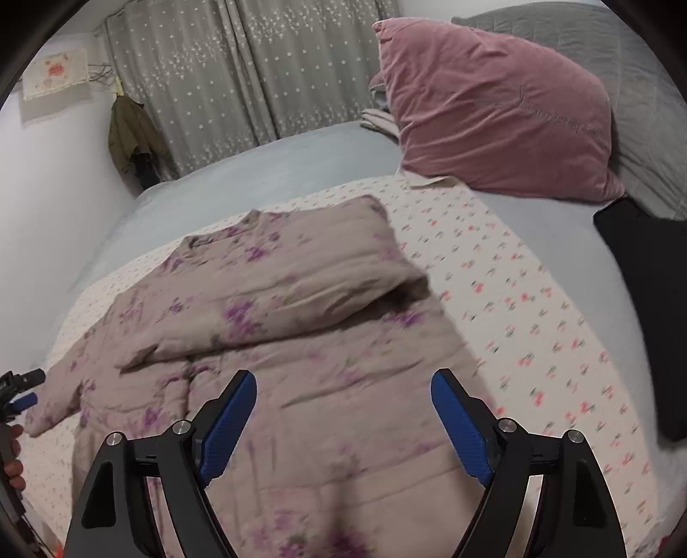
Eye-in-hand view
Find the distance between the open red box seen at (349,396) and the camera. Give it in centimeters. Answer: Not found.
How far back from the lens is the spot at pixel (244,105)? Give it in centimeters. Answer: 163.0 cm.
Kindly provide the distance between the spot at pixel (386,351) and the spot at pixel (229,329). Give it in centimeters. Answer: 16.0 cm.
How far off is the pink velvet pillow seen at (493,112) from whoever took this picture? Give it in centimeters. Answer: 32.2 cm.
